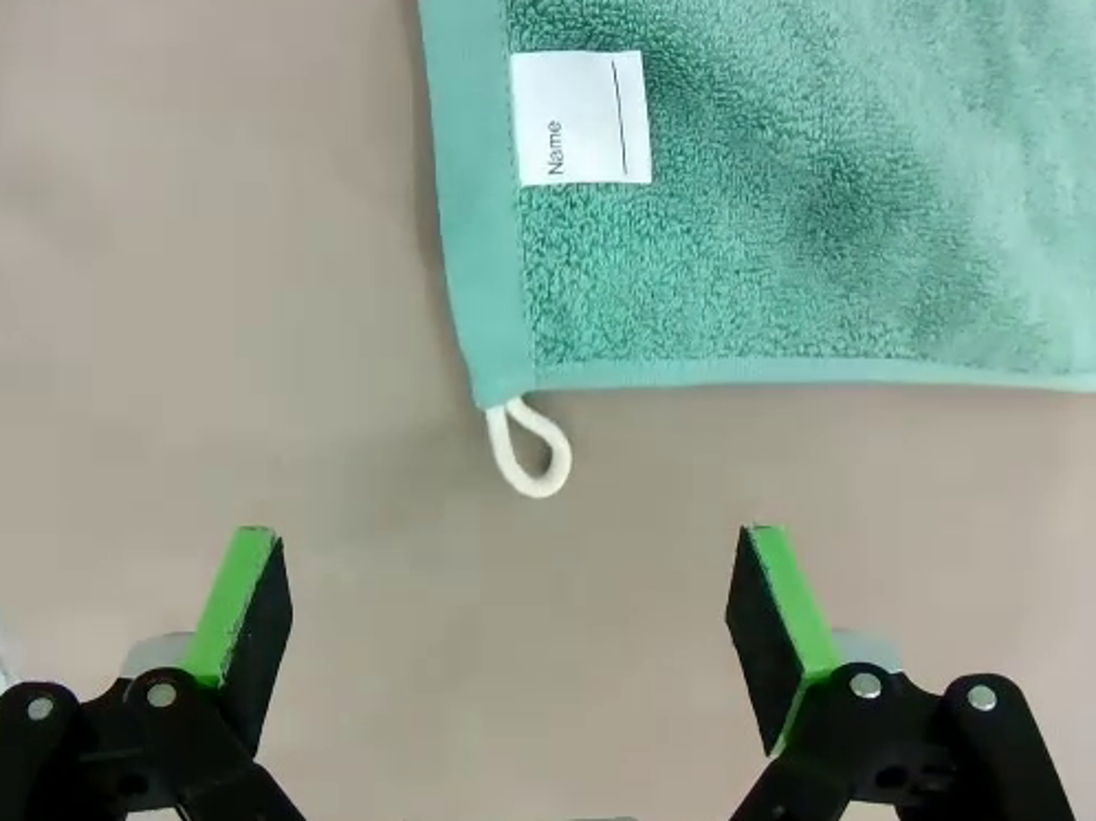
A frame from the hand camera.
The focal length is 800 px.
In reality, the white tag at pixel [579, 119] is 3.1 centimeters wide.
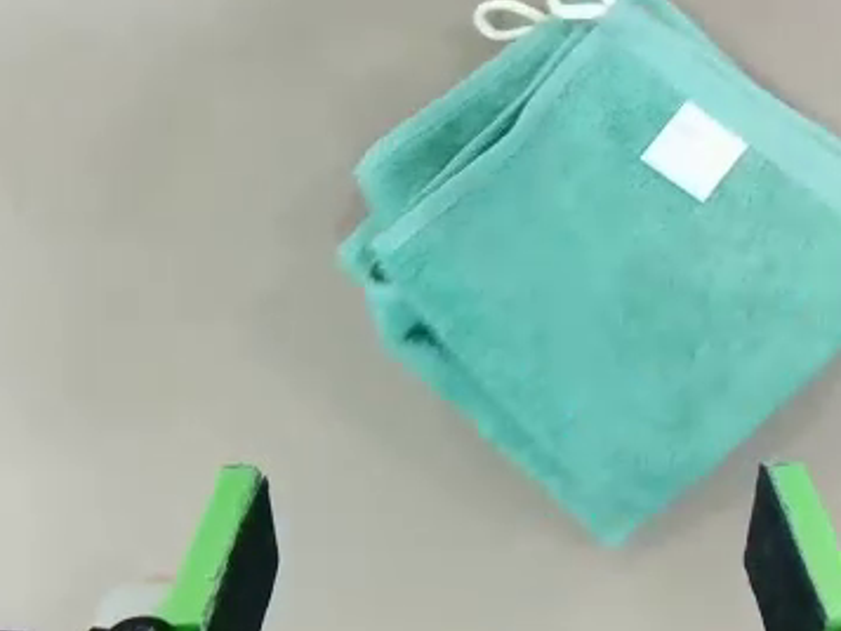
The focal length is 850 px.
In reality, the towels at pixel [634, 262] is 18.8 centimeters wide.
